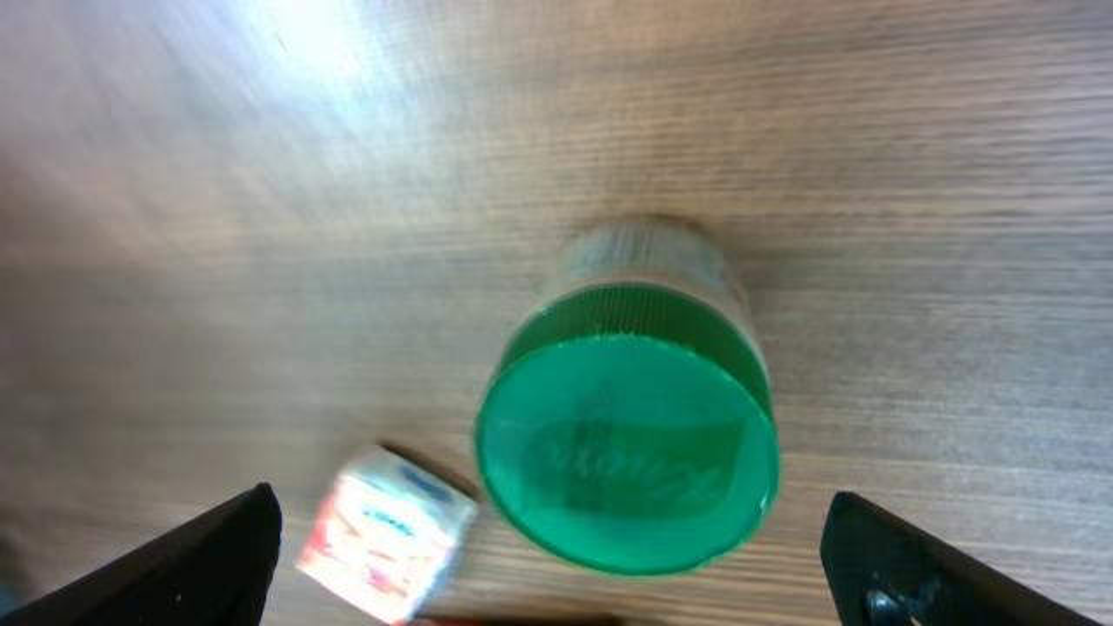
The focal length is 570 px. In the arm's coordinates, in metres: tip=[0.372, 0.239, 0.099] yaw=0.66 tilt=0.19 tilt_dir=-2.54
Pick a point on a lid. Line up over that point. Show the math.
Lid: pixel (628, 449)
Spot straight below the gripper: (574, 427)
Gap right in the picture ~ 0.011 m
Gap up in the picture ~ -0.004 m
Picture right, in the arm's axes = (cos(yaw), sin(yaw)) = (cos(0.66), sin(0.66)) = (0.790, 0.613)
Picture up, in the arm's axes = (-sin(yaw), cos(yaw)) = (-0.613, 0.790)
Move = gap right * picture right + gap up * picture up = 0.011 * (0.790, 0.613) + (-0.004) * (-0.613, 0.790) = (0.011, 0.004) m
New position = tip + move = (0.372, 0.239) + (0.011, 0.004) = (0.383, 0.243) m
Length of the move = sqrt(0.011**2 + 0.004**2) = 0.012 m
Lined up before the move (within 0.02 m)? 0.012 < 0.02, so yes
